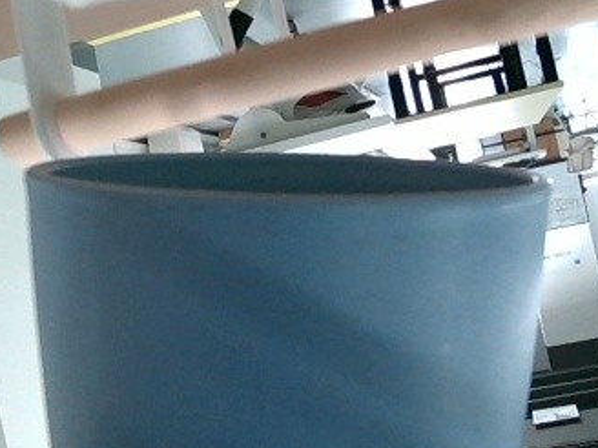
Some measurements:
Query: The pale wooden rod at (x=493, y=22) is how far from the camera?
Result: 15.0 cm
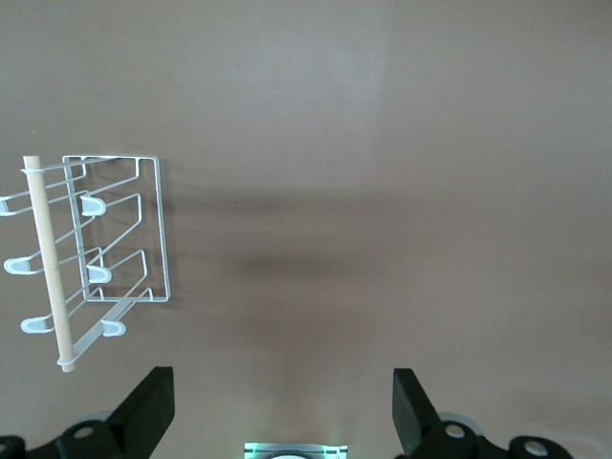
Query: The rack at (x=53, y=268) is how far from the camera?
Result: 40.3 cm
